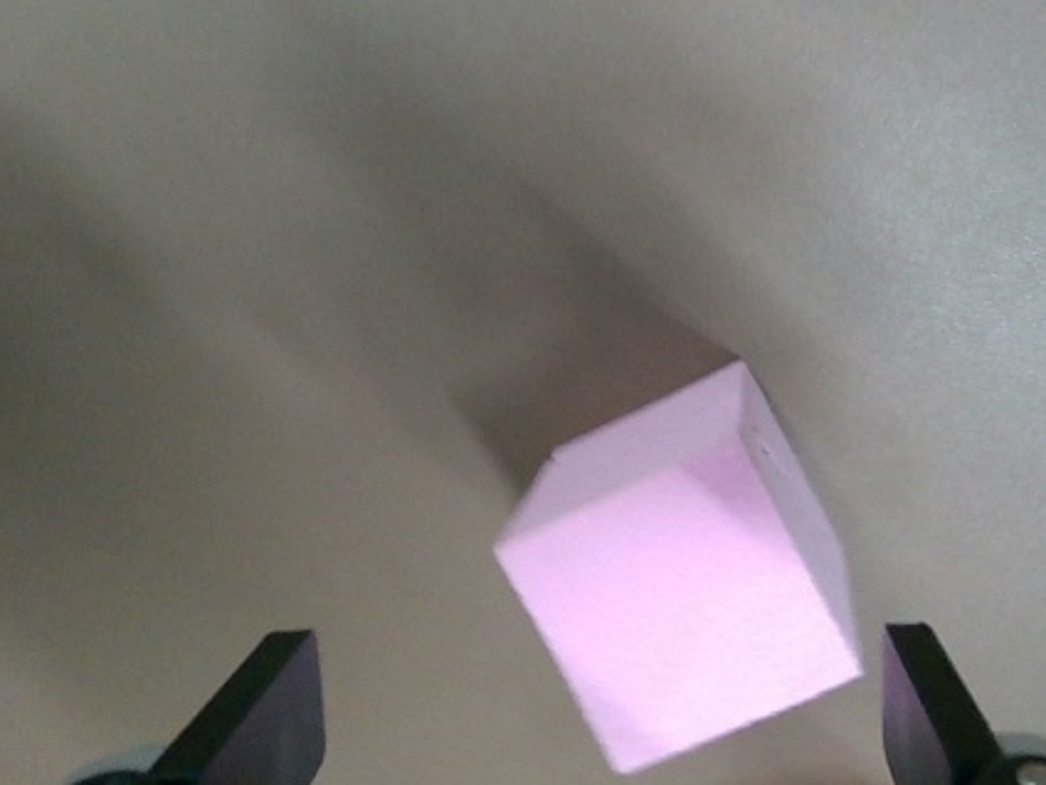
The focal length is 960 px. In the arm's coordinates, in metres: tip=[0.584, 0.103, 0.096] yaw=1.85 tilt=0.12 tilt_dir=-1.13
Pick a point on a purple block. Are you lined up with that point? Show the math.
Purple block: at (669, 551)
Where the gripper would land: (637, 543)
Offset right in the picture ≈ 0.007 m
Offset up in the picture ≈ -0.001 m
Picture right, in the arm's axes = (cos(yaw), sin(yaw)) = (cos(1.85), sin(1.85)) = (-0.276, 0.961)
Picture up, in the arm's axes = (-sin(yaw), cos(yaw)) = (-0.961, -0.276)
Move = offset right * picture right + offset up * picture up = 0.007 * (-0.276, 0.961) + (-0.001) * (-0.961, -0.276) = (-0.001, 0.007) m
Target = tip + move = (0.584, 0.103) + (-0.001, 0.007) = (0.583, 0.110) m
Length of the move = sqrt((-0.001)^2 + 0.007^2) = 0.007 m
Lined up (within 0.02 m)? 0.007 < 0.02, so yes
